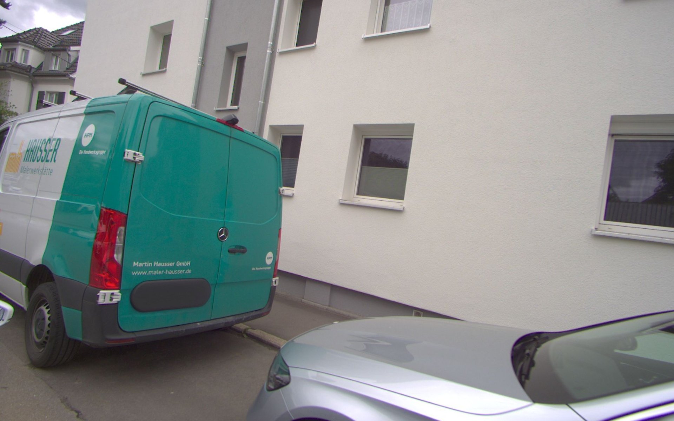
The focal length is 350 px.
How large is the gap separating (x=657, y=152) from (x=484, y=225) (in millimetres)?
3740

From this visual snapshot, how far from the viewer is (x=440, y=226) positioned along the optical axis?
494 centimetres

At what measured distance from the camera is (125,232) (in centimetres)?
256

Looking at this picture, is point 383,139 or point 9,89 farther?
point 9,89

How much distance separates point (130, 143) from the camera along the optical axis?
261cm

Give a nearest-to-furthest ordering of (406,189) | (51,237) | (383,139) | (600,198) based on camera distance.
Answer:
(51,237)
(600,198)
(406,189)
(383,139)

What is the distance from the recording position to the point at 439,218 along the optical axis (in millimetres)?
4963

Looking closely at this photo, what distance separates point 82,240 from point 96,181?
0.45m

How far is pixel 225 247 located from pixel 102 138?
1.31m

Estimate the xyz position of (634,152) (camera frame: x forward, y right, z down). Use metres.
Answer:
(5.95, 5.09, -1.11)

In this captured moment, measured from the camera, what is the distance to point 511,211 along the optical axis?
14.7ft

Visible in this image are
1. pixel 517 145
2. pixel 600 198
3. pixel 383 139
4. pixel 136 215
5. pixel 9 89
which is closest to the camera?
pixel 136 215

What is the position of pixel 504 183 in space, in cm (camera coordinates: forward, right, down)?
(458, 220, -46)

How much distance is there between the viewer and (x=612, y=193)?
4.19 m

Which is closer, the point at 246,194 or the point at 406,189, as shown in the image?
the point at 246,194

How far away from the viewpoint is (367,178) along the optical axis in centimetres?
606

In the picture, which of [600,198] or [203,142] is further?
[600,198]

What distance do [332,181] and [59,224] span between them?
385cm

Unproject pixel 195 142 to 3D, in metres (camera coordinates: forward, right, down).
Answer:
(3.00, -1.24, -0.64)

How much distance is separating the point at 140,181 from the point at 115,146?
0.33m

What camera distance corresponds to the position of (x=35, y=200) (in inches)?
127

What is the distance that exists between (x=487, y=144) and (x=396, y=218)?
5.26 feet

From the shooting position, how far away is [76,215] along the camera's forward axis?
275cm
